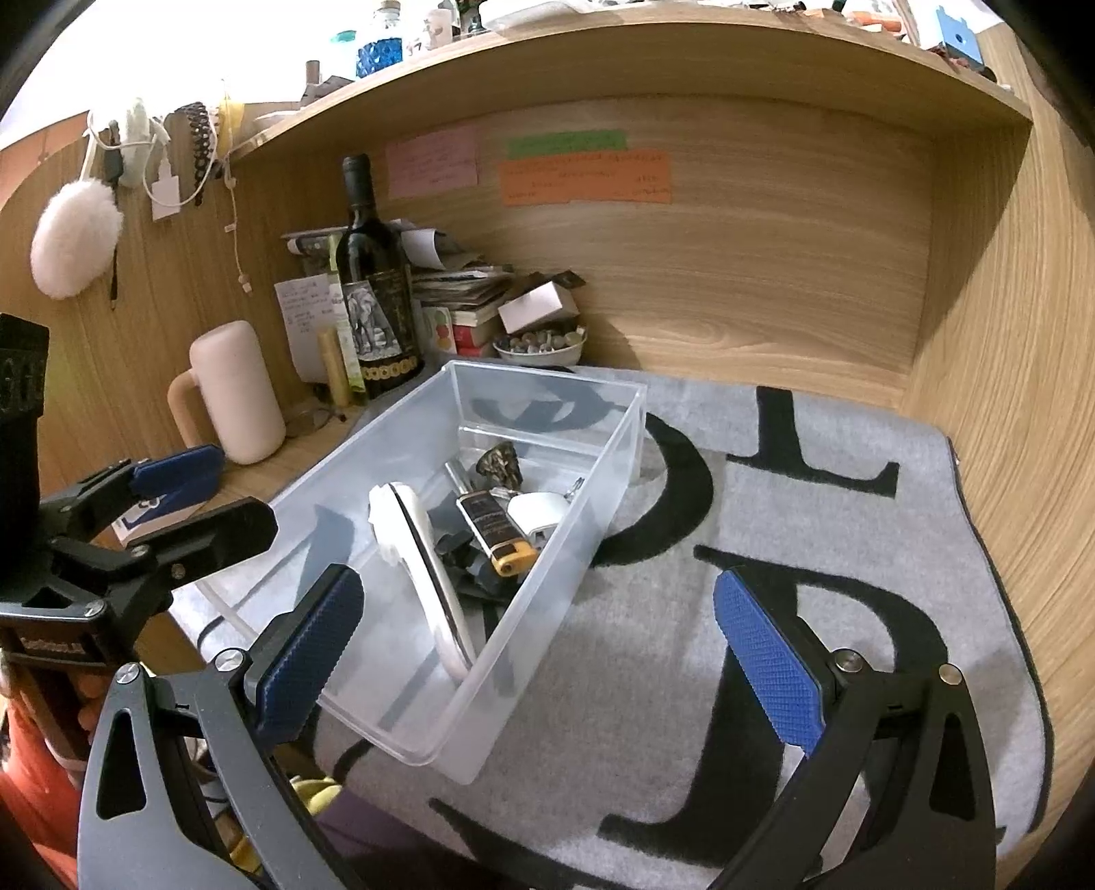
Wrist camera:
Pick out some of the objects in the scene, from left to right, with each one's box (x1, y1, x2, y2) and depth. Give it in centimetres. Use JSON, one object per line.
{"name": "white mug", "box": [167, 320, 286, 465], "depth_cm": 34.3}
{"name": "clear plastic bin", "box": [196, 361, 645, 783], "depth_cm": 18.9}
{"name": "gray black blanket", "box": [314, 368, 1052, 890], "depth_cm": 15.0}
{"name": "dark wine bottle", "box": [335, 154, 422, 397], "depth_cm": 37.0}
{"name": "white plastic handheld device", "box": [369, 483, 475, 683], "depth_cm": 23.6}
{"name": "pink sticky note", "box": [386, 125, 478, 199], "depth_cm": 45.1}
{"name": "white bowl", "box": [495, 340, 585, 368], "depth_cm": 46.0}
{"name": "orange sticky note", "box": [499, 149, 672, 206], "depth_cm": 38.9}
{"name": "white small box", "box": [499, 281, 579, 334], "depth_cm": 44.0}
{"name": "green sticky note", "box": [507, 129, 628, 160], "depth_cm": 39.7}

